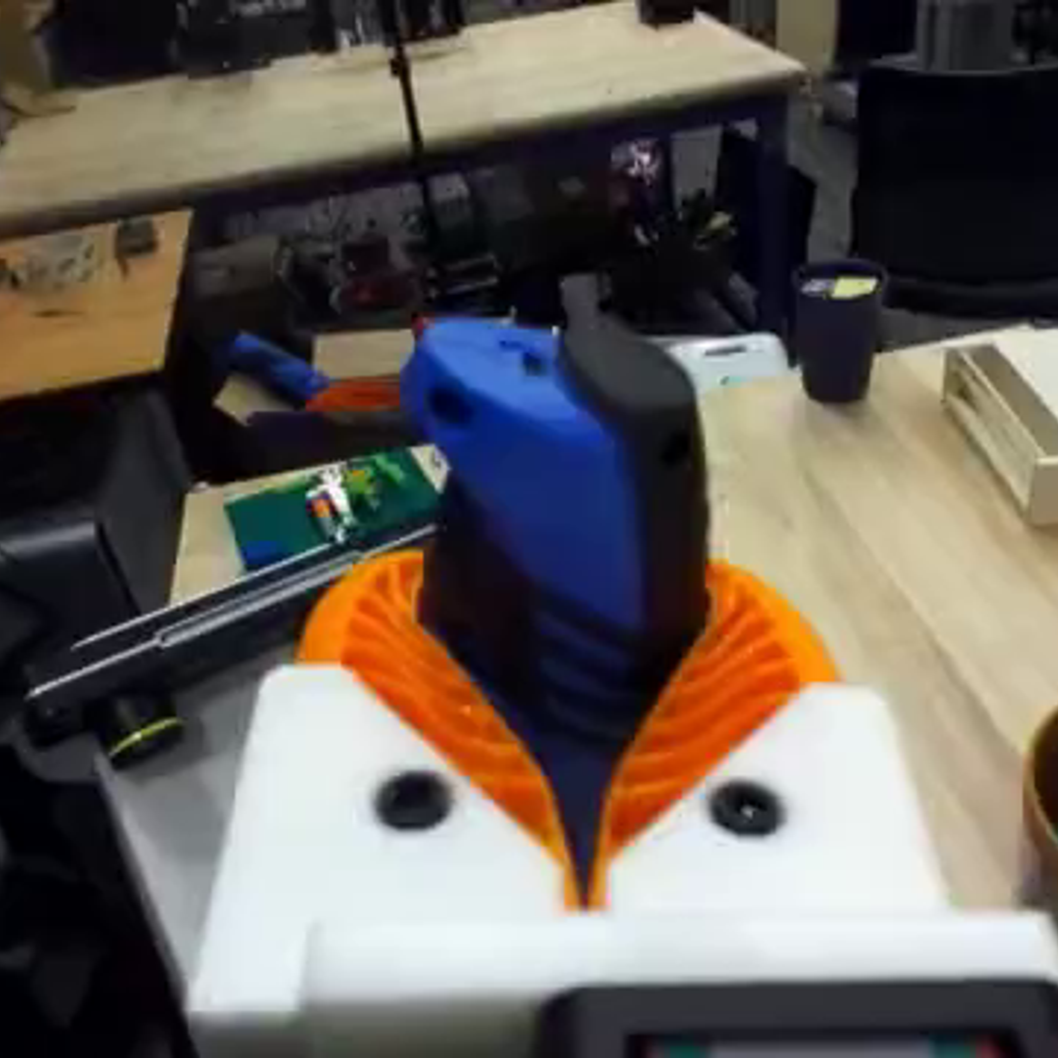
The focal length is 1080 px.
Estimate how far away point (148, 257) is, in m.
1.753
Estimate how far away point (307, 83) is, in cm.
283.0
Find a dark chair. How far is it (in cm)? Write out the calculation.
Pixel: (983, 177)
Opposite edges: (978, 315), (991, 71)
Size in pixels = √((991 − 978)² + (315 − 71)²) = 244 px
Actual size ≈ 44.5 cm
Distance from the camera = focal length × actual size ÷ size in pixels = 1080 × 44.5 ÷ 244 = 197.0 cm
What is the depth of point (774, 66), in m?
2.500
